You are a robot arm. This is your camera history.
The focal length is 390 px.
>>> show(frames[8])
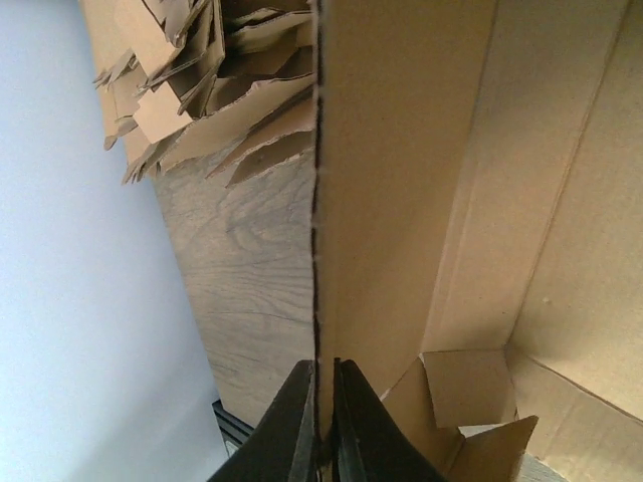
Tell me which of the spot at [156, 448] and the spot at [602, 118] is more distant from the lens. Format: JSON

{"answer": "spot at [156, 448]"}

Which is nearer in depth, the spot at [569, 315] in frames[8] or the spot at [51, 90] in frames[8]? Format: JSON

{"answer": "spot at [569, 315] in frames[8]"}

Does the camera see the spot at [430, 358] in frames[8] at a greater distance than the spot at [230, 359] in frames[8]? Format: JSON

{"answer": false}

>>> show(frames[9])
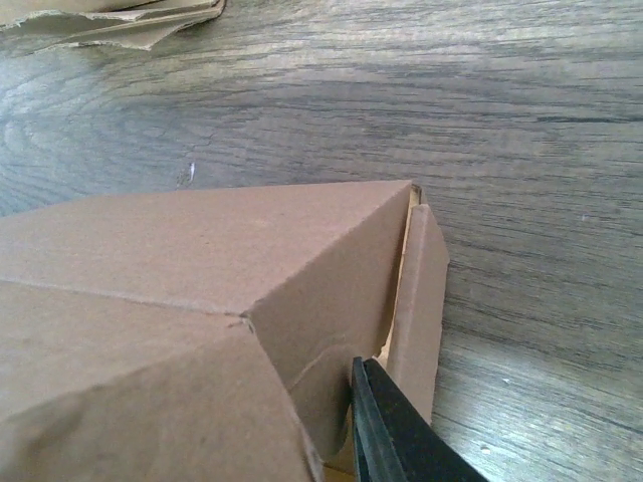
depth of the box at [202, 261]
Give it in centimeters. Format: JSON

{"answer_cm": 9.0}

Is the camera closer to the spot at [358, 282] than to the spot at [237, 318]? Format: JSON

{"answer": false}

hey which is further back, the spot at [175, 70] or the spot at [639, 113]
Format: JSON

{"answer": "spot at [175, 70]"}

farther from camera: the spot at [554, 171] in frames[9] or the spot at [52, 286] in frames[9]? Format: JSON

{"answer": "spot at [554, 171] in frames[9]"}

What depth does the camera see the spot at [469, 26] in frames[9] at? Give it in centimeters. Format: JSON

{"answer_cm": 16.8}

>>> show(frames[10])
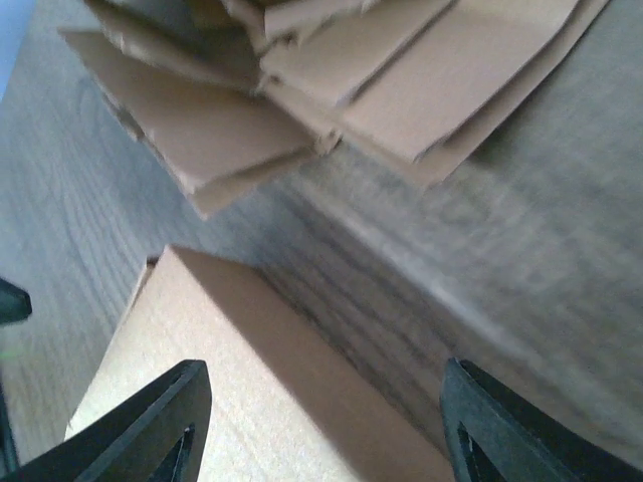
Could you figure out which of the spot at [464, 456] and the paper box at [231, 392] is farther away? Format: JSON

{"answer": "paper box at [231, 392]"}

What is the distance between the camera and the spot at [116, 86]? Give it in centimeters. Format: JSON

{"answer_cm": 17.3}

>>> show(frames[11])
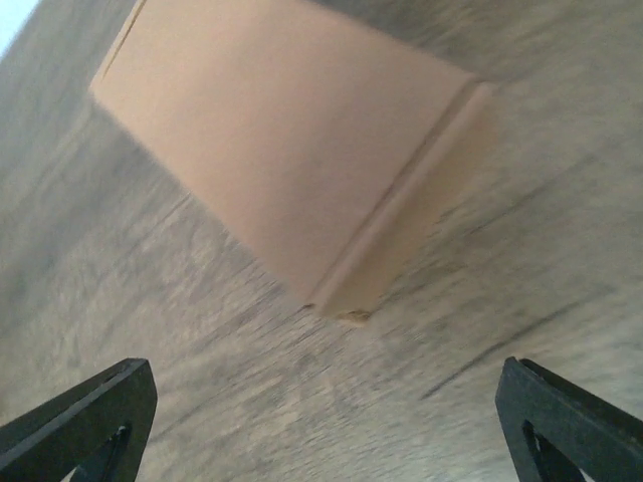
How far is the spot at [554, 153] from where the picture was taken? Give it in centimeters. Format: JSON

{"answer_cm": 15.0}

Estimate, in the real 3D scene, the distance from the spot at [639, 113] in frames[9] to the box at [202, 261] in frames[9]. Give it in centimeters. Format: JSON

{"answer_cm": 15.4}

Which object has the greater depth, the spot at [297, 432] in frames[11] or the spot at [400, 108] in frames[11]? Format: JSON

{"answer": "spot at [297, 432] in frames[11]"}

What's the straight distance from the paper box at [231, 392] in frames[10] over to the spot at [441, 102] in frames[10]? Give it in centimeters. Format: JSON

{"answer_cm": 11.1}

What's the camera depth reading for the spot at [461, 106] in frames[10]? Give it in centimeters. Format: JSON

{"answer_cm": 11.7}

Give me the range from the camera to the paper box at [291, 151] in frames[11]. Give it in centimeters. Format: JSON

{"answer_cm": 14.3}

